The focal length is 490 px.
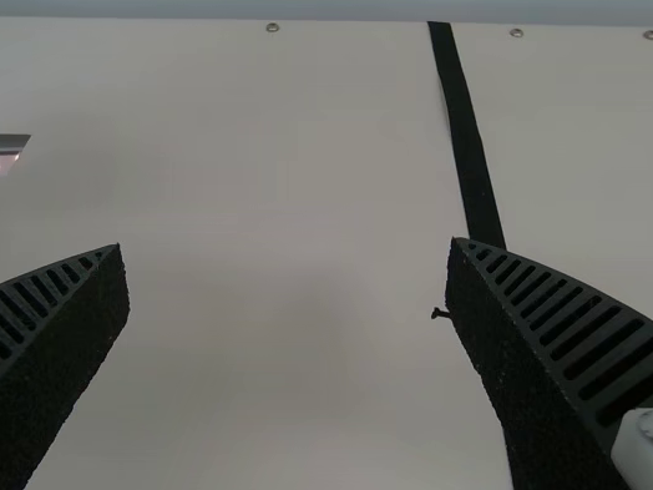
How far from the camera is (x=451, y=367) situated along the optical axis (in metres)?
0.288

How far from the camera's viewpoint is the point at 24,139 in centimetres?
41.4

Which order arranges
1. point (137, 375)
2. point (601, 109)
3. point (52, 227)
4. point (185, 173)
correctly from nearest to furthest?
point (137, 375) < point (52, 227) < point (185, 173) < point (601, 109)

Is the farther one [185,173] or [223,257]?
[185,173]

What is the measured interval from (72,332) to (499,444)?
236 millimetres

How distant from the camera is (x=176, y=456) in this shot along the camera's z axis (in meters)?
0.254

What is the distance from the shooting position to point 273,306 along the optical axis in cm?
31.3

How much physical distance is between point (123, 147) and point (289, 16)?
0.283 metres

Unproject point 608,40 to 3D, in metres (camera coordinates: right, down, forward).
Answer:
(0.292, -0.211, 0.513)

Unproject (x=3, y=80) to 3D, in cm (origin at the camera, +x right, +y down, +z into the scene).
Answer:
(-31.2, -15.9, 46.6)

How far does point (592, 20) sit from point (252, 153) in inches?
17.54

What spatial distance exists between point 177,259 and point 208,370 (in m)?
0.087

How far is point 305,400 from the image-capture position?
0.274m

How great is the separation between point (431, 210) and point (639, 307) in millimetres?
149

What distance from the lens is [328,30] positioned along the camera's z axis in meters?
0.526

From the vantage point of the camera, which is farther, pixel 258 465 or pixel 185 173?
pixel 185 173

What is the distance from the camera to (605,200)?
1.220ft

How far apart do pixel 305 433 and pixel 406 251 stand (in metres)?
0.142

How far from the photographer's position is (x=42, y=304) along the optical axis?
92 millimetres

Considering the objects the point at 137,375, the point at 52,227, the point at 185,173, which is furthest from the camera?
the point at 185,173

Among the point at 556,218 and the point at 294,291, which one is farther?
the point at 556,218

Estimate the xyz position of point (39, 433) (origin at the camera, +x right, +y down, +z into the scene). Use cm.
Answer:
(-5.1, 3.3, 8.4)

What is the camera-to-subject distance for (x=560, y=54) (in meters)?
0.495
